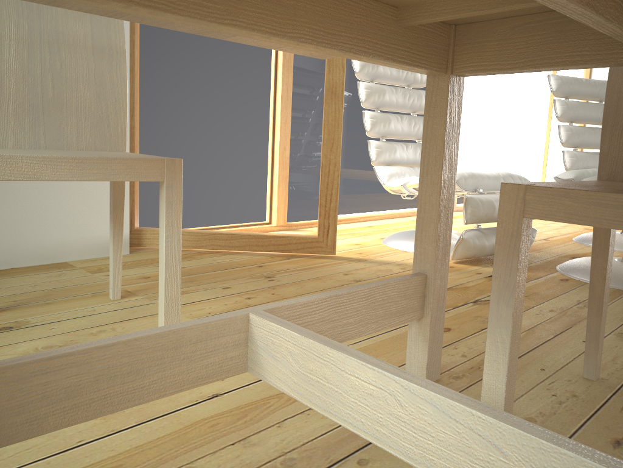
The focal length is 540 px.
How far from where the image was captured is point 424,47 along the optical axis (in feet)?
3.21

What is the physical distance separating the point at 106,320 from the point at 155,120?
1.09 m

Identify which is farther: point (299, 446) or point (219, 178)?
point (219, 178)

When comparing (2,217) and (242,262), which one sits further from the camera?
(242,262)

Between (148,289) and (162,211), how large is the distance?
23.8 inches

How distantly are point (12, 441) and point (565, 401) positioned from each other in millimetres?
971

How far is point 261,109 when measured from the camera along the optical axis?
7.41 feet

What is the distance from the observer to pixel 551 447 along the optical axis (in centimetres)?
47

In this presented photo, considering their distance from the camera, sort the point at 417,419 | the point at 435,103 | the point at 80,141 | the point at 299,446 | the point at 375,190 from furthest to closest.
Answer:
1. the point at 375,190
2. the point at 80,141
3. the point at 435,103
4. the point at 299,446
5. the point at 417,419

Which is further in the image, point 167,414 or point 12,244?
point 12,244

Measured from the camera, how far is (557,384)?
1.15 m

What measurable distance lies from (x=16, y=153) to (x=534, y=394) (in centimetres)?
114

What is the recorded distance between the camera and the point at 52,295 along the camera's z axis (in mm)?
1617

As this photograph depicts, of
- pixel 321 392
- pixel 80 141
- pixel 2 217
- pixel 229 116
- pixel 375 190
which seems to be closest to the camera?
pixel 321 392

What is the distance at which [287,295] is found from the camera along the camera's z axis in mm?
1735

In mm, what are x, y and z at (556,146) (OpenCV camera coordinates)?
(2630, -764, 5791)

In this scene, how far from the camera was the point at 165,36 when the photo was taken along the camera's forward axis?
2.21 meters

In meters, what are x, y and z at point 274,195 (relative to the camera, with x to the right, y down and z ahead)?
(-0.16, -0.10, 2.31)

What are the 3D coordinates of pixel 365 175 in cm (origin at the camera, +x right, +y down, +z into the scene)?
(36, -28, 352)

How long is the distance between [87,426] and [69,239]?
1.30 m

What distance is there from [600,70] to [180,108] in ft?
18.3

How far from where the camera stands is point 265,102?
2.25 m

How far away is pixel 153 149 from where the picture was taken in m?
2.27
